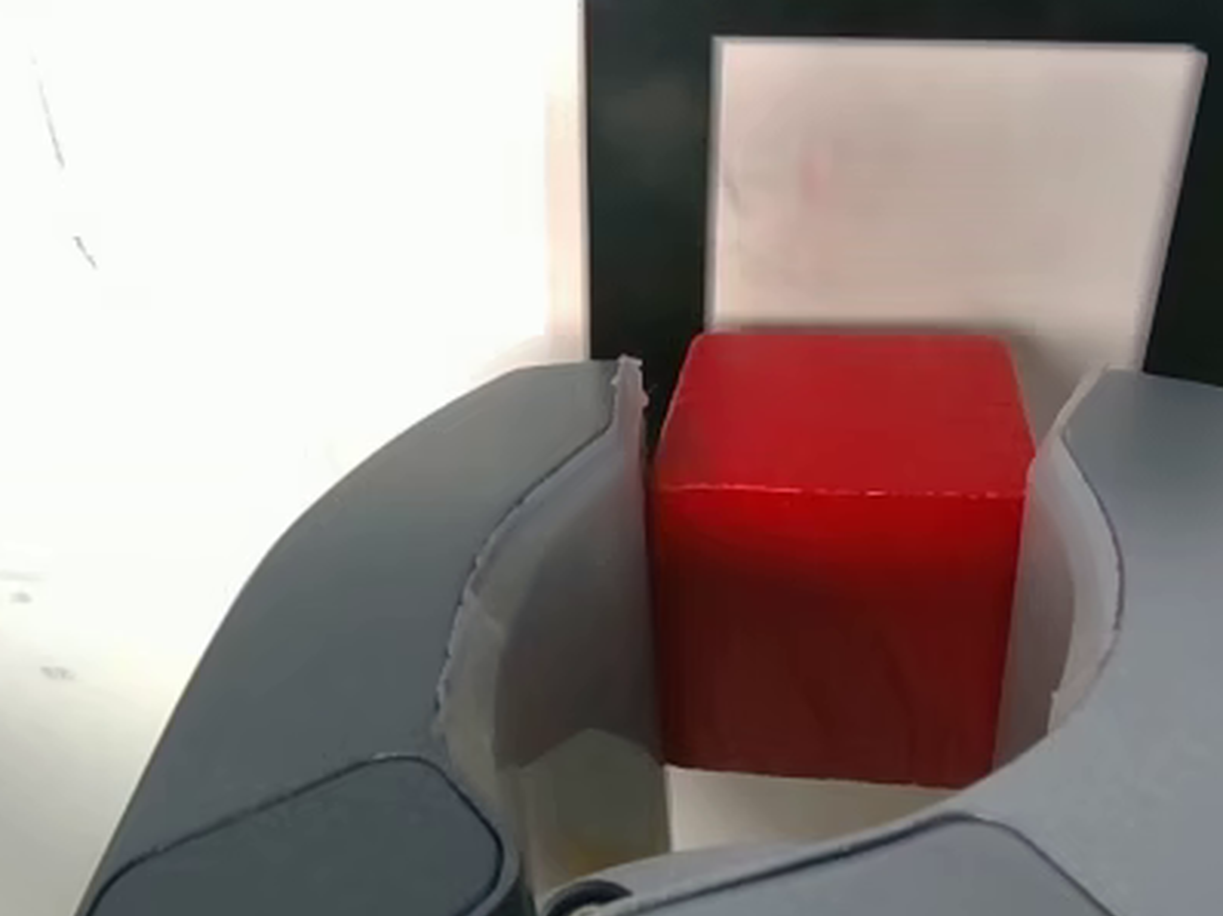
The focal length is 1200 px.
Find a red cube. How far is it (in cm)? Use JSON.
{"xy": [788, 613], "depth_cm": 12.9}
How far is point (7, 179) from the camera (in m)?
0.18
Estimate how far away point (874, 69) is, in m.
0.16
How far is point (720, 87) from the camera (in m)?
0.16
